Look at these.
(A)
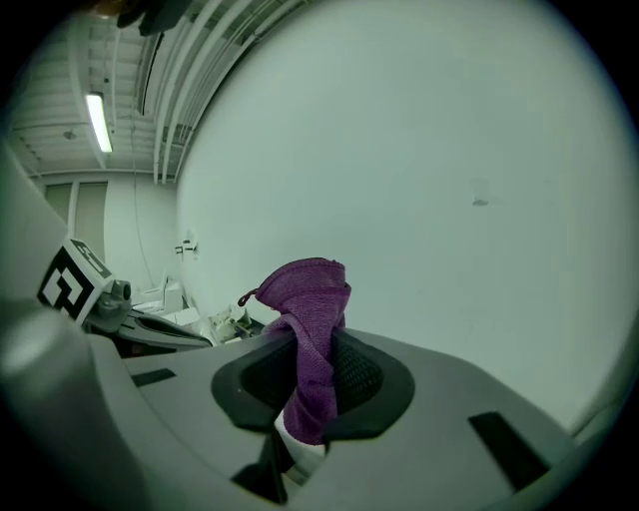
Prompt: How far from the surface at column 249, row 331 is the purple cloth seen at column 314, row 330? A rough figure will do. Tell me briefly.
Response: Approximately 458 millimeters.

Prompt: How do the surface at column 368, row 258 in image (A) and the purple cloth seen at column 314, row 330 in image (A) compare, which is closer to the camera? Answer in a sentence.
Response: The purple cloth seen at column 314, row 330 in image (A) is nearer.

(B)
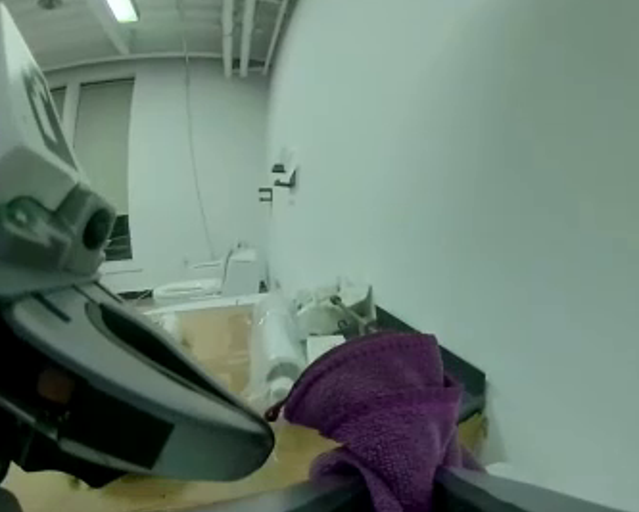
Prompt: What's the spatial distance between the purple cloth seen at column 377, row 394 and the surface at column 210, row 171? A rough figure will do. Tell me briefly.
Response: Around 3706 millimeters, point to point.

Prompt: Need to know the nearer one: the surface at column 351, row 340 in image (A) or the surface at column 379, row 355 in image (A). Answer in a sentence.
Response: I'd say the surface at column 379, row 355 in image (A).

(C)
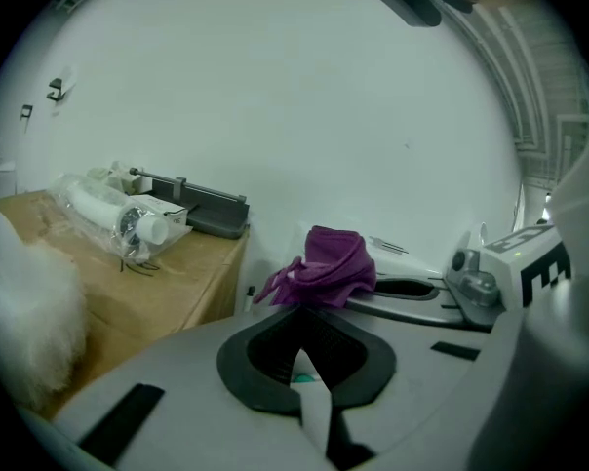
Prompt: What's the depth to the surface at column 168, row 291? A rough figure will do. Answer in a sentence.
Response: It's 118 millimeters away.

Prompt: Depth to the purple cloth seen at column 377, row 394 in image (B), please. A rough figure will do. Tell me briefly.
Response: 92 millimeters or so.

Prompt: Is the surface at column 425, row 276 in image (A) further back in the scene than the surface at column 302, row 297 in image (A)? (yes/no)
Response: Yes.

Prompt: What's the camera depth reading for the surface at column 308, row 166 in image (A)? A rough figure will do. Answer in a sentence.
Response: The depth is 363 millimeters.

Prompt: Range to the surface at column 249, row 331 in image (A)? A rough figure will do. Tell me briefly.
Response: Approximately 433 millimeters.

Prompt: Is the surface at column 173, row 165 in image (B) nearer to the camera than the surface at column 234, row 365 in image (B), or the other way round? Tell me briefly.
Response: Should be the surface at column 234, row 365 in image (B).

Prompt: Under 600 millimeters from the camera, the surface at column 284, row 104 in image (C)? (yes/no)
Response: Yes.

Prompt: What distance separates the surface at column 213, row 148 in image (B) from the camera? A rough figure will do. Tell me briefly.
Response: About 3406 millimeters.

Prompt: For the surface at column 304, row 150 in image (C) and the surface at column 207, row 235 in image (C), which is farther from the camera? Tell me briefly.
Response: The surface at column 304, row 150 in image (C), I'd say.

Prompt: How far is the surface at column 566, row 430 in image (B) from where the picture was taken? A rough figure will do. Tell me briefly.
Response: Maybe 161 millimeters.

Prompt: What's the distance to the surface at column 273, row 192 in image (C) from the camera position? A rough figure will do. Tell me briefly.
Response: Maybe 365 millimeters.

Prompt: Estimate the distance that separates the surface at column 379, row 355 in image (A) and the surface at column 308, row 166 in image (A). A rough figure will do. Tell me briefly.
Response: roughly 412 millimeters

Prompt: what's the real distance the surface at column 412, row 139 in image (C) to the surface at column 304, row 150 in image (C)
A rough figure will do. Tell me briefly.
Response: Looks like 384 millimeters.

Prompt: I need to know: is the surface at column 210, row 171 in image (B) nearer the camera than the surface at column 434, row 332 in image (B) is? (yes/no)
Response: No.

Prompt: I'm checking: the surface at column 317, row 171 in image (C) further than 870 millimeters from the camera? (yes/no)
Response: No.

